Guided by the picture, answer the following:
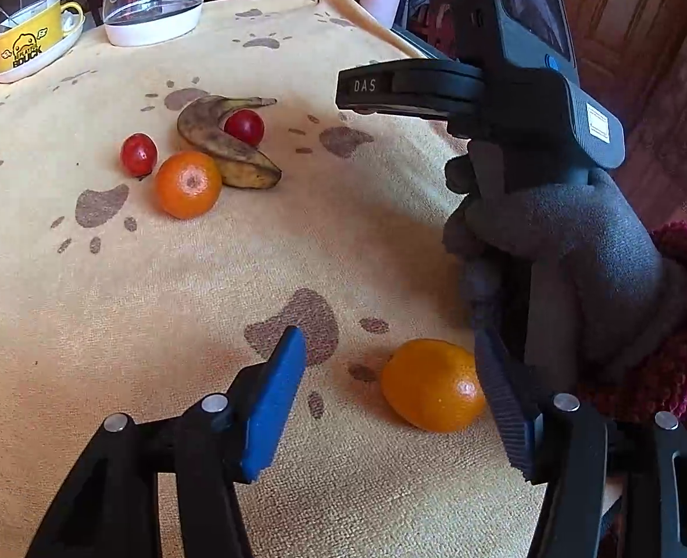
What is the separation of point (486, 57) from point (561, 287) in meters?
0.094

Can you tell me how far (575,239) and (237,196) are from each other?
185mm

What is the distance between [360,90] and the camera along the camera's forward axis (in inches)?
5.68

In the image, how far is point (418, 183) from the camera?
241 mm

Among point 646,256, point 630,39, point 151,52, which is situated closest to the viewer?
point 646,256

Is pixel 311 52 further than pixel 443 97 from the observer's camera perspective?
Yes

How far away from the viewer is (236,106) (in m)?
0.256

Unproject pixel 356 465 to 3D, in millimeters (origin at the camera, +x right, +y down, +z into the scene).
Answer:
(3, 75, 130)

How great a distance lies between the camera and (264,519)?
0.368ft

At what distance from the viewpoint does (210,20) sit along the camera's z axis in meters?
0.400

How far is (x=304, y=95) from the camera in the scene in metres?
0.293

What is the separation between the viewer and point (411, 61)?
0.115 metres

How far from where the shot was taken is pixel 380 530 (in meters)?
0.114

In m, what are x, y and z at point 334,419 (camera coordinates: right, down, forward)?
(-0.005, 0.059, 0.142)

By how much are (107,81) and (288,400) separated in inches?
14.65

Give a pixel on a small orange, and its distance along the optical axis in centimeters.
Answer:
[433, 383], 12.8 centimeters

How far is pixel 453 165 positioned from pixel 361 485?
0.155 meters

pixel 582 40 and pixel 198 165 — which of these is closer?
pixel 198 165
